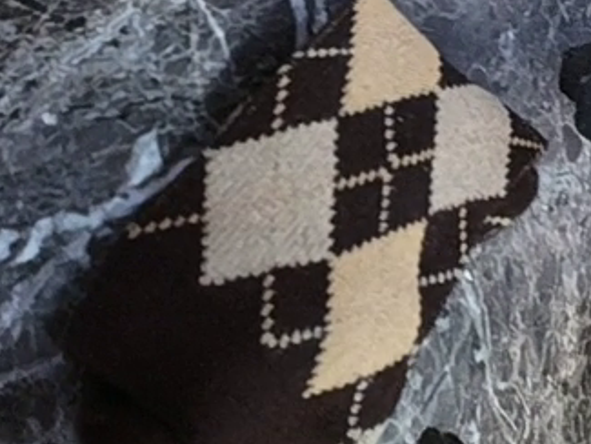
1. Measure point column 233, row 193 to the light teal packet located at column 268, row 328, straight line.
I'd need a view that shows the light teal packet, and this one doesn't.
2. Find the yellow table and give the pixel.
I can't tell, because I don't see any yellow table.
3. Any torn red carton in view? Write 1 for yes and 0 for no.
0
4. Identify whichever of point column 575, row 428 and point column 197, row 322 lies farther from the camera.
Point column 575, row 428
